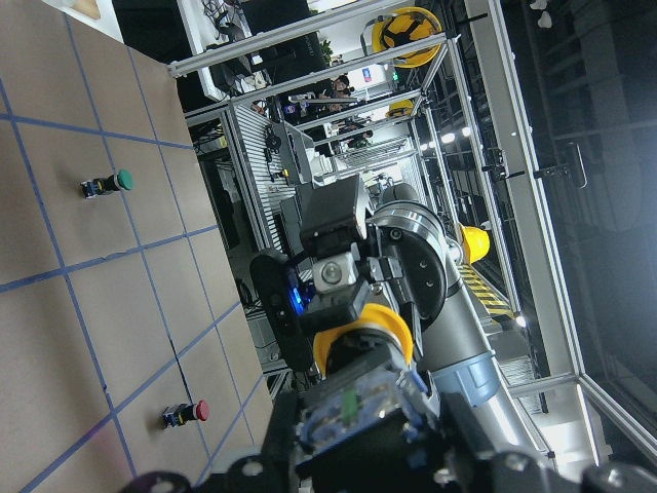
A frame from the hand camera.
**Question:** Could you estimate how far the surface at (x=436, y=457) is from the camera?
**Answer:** Roughly 12.0 cm from the viewpoint.

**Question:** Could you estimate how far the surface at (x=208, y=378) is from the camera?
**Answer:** Roughly 112.3 cm from the viewpoint.

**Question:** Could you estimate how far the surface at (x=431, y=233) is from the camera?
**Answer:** Roughly 29.9 cm from the viewpoint.

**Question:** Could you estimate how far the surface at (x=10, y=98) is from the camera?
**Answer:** Roughly 72.1 cm from the viewpoint.

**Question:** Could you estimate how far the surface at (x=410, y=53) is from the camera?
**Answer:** Roughly 199.0 cm from the viewpoint.

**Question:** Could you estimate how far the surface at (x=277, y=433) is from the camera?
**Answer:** Roughly 12.9 cm from the viewpoint.

